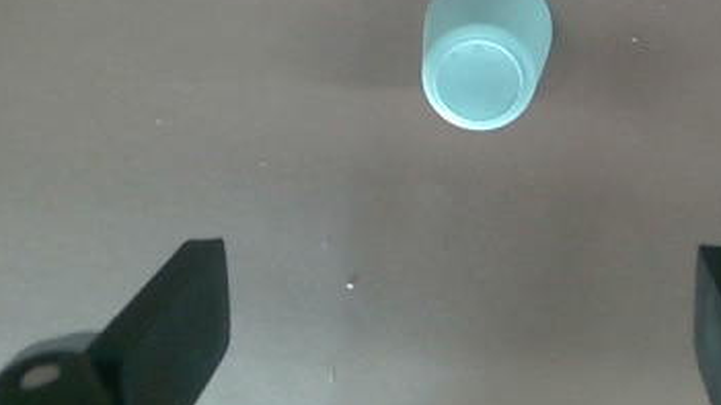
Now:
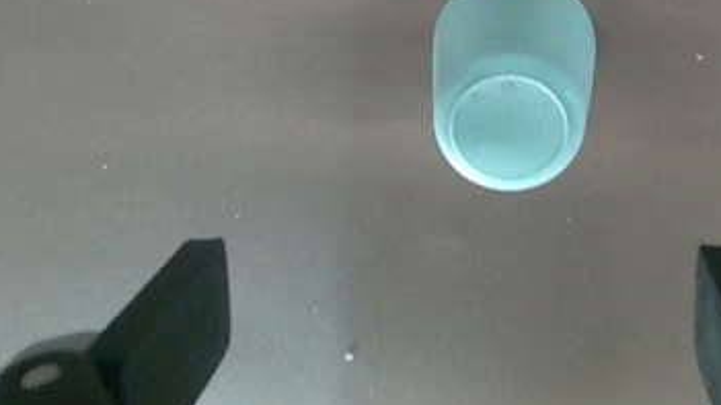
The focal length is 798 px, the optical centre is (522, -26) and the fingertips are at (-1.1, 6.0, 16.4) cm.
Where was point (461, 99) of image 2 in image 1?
[443, 57]
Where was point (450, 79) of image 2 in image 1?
[435, 43]
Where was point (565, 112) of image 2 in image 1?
[521, 69]
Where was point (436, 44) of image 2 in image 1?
[426, 24]
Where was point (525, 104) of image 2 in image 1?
[490, 62]
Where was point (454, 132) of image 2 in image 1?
[437, 83]
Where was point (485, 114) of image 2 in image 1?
[461, 69]
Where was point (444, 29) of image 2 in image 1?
[433, 11]
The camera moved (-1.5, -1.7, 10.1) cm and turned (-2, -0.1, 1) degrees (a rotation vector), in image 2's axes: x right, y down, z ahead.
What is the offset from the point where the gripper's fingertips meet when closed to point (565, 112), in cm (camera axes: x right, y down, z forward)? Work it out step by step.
Match in image 1: (521, 69)
Lens distortion: small
Without the rotation = (521, 69) rotated by (2, 0.1, -1) degrees = (524, 41)
Disparity in y = 41 - 112 = -71 px
Pixels from centre = 41 - (-26) = 67 px
Depth = (focal length · move down - pixels from centre · move ahead) / disparity = (798 · (-1.7) - 67 · 10.1) / (-71) = (-1356.6 - 676.7) / (-71) = -2033.3 / (-71) = 28.6 cm
Right of the camera = (x - centre x) · depth / focal length = (565 - 522) · 28.6 / 798 = 1.5 cm
Down from the camera = (y - centre y) · depth / focal length = (112 - (-26)) · 28.6 / 798 = 4.9 cm
From the fingertips = (right, down, depth) - fingertips = (1.5, 4.9, 28.6) - (-1.1, 6.0, 16.4) = (2.6, -1.1, 12.2) cm
Between the fingers? no
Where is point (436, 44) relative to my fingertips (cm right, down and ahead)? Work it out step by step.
Match in image 1: (426, 24)
Lens distortion: small
Without the rotation = (426, 24) rotated by (2, 0.1, -1) degrees = (428, -2)
Disparity in y = -2 - 44 = -46 px
Pixels from centre = -2 - (-26) = 24 px
Depth = (focal length · move down - pixels from centre · move ahead) / disparity = (798 · (-1.7) - 24 · 10.1) / (-46) = (-1356.6 - 242.4) / (-46) = -1599 / (-46) = 34.8 cm
Right of the camera = (x - centre x) · depth / focal length = (436 - 522) · 34.8 / 798 = -3.8 cm
Down from the camera = (y - centre y) · depth / focal length = (44 - (-26)) · 34.8 / 798 = 3.1 cm
From the fingertips = (right, down, depth) - fingertips = (-3.8, 3.1, 34.8) - (-1.1, 6.0, 16.4) = (-2.7, -2.9, 18.4) cm
Between the fingers? no
